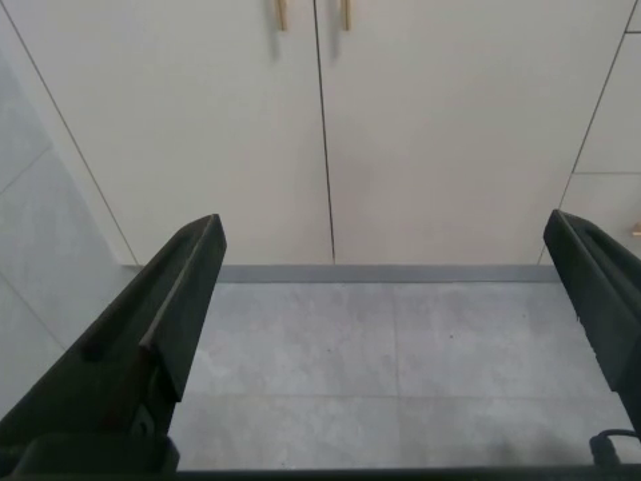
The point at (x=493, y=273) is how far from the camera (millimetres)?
Around 967 millimetres.
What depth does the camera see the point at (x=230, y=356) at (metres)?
Approximately 0.910 metres.
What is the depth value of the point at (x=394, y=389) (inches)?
Its depth is about 32.4 inches.
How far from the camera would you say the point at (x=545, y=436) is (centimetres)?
That's 72.6 centimetres.
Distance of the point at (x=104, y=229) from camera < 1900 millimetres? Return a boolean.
true
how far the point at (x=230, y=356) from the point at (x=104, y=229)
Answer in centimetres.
Roughly 35.3 centimetres in a straight line.
